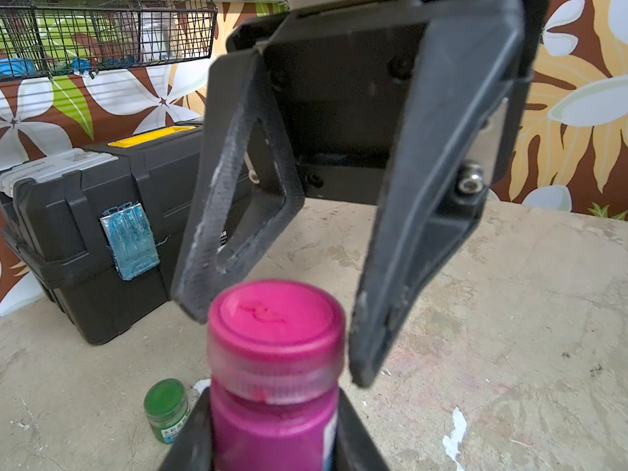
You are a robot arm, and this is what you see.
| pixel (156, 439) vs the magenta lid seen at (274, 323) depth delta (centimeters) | 19.2 |
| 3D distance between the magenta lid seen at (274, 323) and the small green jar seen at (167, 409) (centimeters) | 23.6 |
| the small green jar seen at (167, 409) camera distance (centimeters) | 24.9 |
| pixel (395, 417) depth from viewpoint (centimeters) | 28.0 |
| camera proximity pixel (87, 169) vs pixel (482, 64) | pixel (482, 64) |
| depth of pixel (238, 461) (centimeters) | 7.0 |
